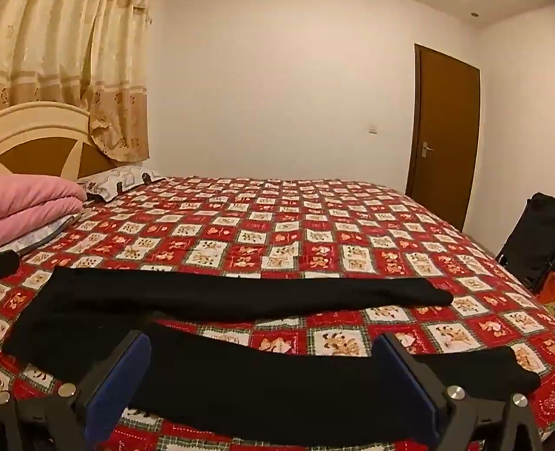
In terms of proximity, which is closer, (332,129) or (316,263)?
(316,263)

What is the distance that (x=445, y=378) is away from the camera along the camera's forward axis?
25.6 centimetres

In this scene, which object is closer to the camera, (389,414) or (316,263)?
(389,414)

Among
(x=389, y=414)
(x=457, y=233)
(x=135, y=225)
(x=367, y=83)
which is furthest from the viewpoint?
(x=367, y=83)

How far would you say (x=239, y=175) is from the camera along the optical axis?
255.4 cm

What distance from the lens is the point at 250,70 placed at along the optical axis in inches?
88.14

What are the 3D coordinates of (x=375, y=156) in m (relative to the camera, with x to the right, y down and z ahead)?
(0.983, -0.708, 2.519)

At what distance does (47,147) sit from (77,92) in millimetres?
414

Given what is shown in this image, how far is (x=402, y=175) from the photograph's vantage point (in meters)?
2.572

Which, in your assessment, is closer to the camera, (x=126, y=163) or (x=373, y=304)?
(x=373, y=304)

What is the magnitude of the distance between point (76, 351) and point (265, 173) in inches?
93.64

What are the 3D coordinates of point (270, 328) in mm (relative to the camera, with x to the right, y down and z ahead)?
(-9, 164, 407)

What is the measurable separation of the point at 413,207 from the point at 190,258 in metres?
1.005

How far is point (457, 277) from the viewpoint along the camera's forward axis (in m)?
0.569

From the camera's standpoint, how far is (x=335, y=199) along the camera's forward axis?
49.51 inches

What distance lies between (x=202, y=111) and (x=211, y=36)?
82.6 cm

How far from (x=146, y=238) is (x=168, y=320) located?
403mm

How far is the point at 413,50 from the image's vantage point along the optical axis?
212.1 cm

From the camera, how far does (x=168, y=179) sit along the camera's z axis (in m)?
1.599

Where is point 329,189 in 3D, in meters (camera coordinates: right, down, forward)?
(0.297, -0.211, 1.520)

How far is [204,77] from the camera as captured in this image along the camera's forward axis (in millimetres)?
2237

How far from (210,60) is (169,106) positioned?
609 millimetres

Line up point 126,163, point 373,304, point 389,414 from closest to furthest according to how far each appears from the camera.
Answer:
point 389,414, point 373,304, point 126,163
